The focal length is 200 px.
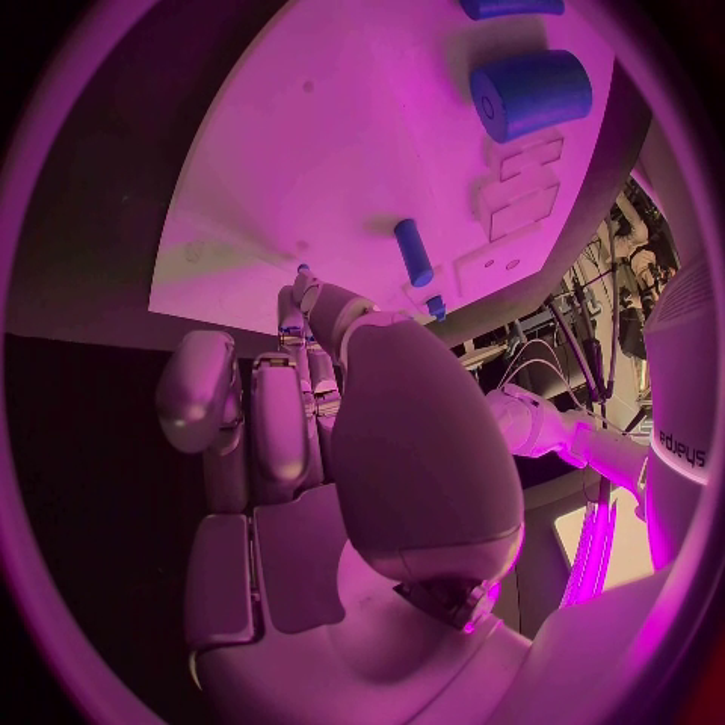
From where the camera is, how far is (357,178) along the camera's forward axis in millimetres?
106

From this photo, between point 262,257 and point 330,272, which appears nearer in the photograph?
point 262,257

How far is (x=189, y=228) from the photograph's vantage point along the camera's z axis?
9.8 cm

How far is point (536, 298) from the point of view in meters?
0.424

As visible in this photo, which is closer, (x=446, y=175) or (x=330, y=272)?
(x=446, y=175)

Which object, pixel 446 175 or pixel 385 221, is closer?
pixel 446 175

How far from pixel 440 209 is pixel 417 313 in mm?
191

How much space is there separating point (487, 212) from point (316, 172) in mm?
130

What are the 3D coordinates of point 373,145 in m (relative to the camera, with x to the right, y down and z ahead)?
(0.009, -0.096, 0.088)

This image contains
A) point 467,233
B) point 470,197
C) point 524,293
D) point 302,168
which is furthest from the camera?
point 524,293

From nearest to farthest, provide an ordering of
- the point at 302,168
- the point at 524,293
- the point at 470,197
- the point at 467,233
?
1. the point at 302,168
2. the point at 470,197
3. the point at 467,233
4. the point at 524,293

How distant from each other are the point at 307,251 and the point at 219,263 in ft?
0.239

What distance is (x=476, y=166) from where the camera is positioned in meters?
0.103

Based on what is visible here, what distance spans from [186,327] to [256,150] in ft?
0.625

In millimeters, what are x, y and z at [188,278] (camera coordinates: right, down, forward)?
(-145, -57, 133)

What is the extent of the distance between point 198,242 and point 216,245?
0.014m

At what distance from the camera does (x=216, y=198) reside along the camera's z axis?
0.089 metres

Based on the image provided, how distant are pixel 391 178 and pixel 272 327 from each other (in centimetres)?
19.7

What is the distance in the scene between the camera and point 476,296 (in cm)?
31.3

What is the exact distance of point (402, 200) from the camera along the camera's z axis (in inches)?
4.95

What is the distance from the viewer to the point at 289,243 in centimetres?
14.0

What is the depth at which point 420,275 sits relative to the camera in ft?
0.403

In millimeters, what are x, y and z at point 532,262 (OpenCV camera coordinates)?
(276, -125, 233)
